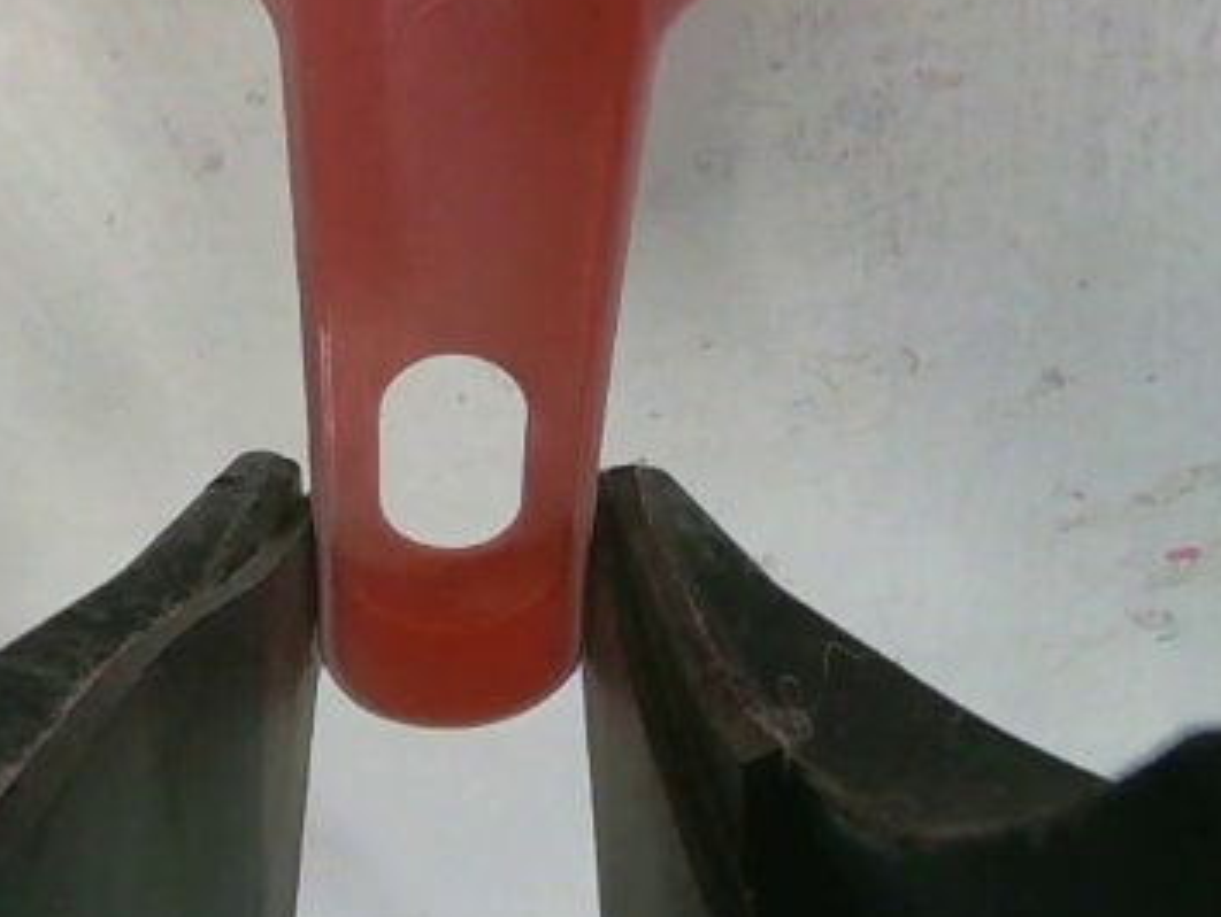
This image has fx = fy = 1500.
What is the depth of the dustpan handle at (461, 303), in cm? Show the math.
Physical size ≈ 2.5 cm
Endpoints: (305, 303), (615, 303)
Apparent size = 615 − 305 = 310 px
Distance from the camera = focal length × physical size / apparent size = 1500 × 2.5 / 310 = 12.1 cm
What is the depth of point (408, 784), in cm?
32.5
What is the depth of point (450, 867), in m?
0.359
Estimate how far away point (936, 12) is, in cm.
16.6
